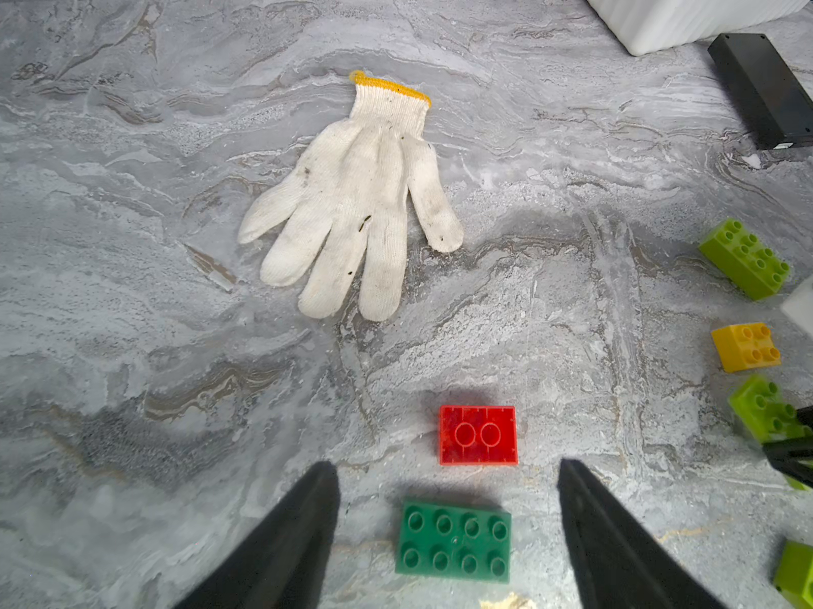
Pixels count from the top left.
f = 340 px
Query: Euclidean distance to the gripper's fingertips: which is smaller, that of the glossy dark green studded brick at column 456, row 542 or that of the lime green brick at column 744, row 259? Name the object.
1) the glossy dark green studded brick
2) the lime green brick
Result: 1
Query: Seen from the wrist camera, is moving the white glove at column 368, row 157 toward the lime green brick at column 744, row 259 a move to the right or to the left?
1) right
2) left
Result: 1
Query: Direction in the image for moving the lime green brick at column 744, row 259 to the white glove at column 368, row 157? Select up or down.
1) down
2) up
Result: 2
Query: If the gripper travels 20 in the way it's pointing, do its fingertips pass the point level with the white glove at column 368, row 157?
1) No
2) Yes
Result: 2
